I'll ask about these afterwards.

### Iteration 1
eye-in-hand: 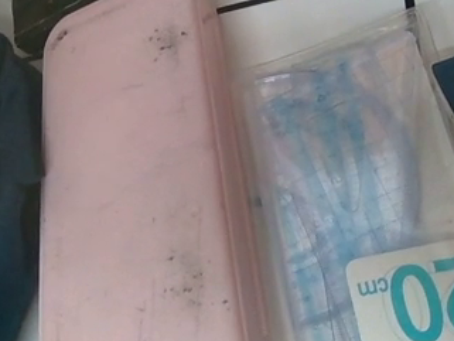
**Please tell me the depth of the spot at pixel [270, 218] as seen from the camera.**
~22.6 cm

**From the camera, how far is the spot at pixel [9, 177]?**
~24.6 cm


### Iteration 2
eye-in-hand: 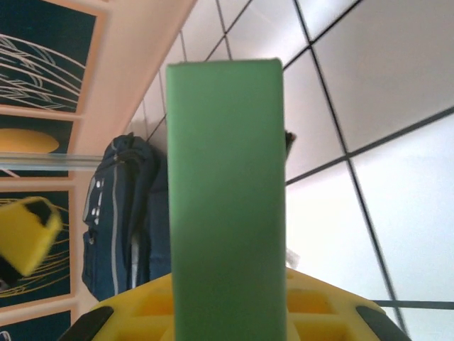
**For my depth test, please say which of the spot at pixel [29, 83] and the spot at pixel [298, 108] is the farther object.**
The spot at pixel [29, 83]

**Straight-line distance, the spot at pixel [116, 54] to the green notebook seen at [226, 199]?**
~54.8 cm

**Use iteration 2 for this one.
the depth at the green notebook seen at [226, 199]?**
~5.2 cm

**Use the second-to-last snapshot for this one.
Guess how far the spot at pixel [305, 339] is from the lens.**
~20.5 cm


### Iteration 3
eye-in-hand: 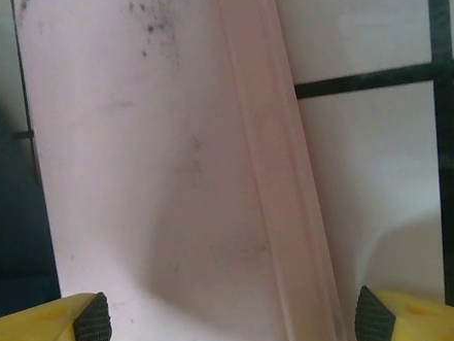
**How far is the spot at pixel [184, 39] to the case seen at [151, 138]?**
~2.4 cm


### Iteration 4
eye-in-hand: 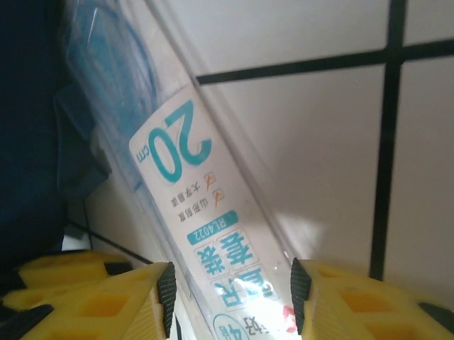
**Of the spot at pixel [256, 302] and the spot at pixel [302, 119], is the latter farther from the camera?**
No

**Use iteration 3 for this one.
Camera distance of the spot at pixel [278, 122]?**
~9.0 cm

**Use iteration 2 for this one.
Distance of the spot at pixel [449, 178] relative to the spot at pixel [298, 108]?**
~12.4 cm

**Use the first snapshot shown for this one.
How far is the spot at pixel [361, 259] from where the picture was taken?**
~20.5 cm

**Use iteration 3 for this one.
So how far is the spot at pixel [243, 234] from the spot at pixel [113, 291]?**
~4.9 cm

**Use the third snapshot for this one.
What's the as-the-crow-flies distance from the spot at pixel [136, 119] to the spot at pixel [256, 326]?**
~5.4 cm

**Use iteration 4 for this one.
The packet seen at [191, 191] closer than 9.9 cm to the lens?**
No

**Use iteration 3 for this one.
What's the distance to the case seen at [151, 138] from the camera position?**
~9.5 cm

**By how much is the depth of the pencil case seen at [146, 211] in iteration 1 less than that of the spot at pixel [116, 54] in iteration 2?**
29.7 cm

